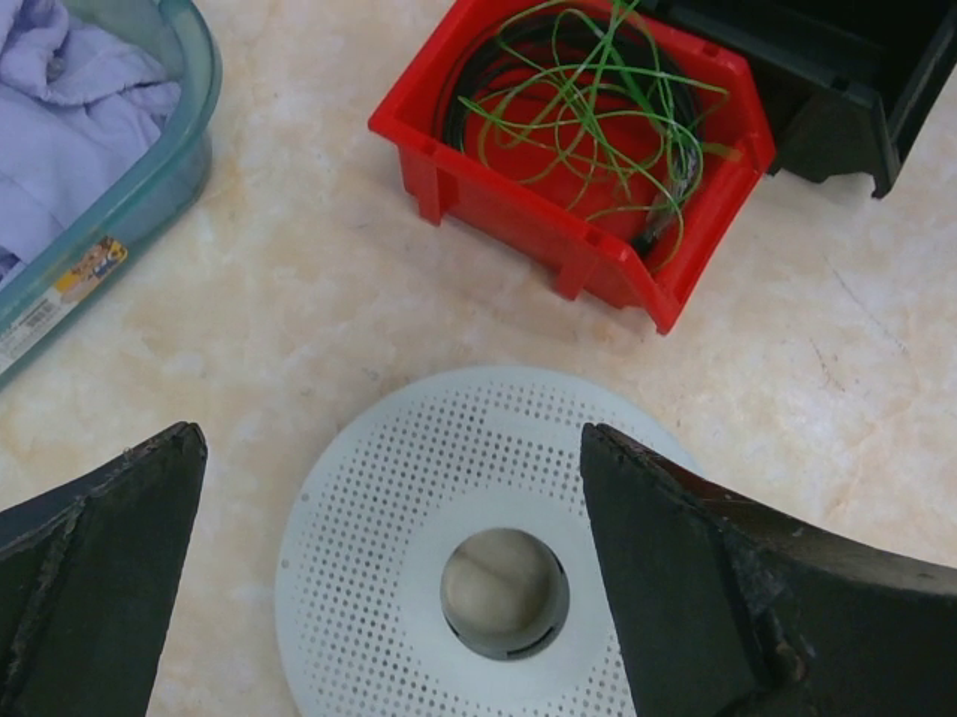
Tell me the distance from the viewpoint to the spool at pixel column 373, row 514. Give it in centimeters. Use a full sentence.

Seen from the camera, the spool at pixel column 373, row 514 lies at a depth of 28.6 cm.

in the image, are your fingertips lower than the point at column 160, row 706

No.

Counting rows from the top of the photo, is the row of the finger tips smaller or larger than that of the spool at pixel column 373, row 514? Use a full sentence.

The row number is smaller for the finger tips.

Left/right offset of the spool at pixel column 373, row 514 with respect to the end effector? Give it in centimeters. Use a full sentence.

The side offset from the fingertips to the spool at pixel column 373, row 514 works out to 0.8 cm left.

